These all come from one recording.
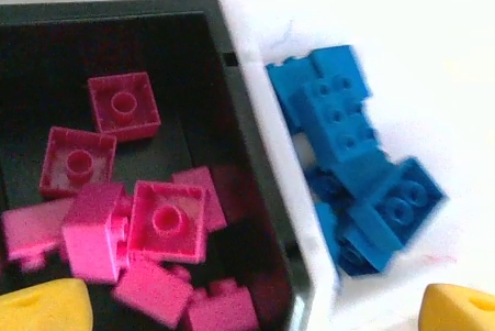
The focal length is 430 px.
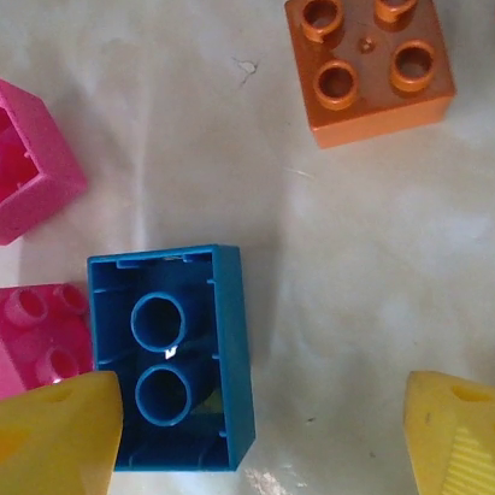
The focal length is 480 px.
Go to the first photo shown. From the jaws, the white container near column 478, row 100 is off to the right as seen in the photo.
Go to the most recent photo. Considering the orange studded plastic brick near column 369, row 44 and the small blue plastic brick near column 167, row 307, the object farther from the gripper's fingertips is the orange studded plastic brick.
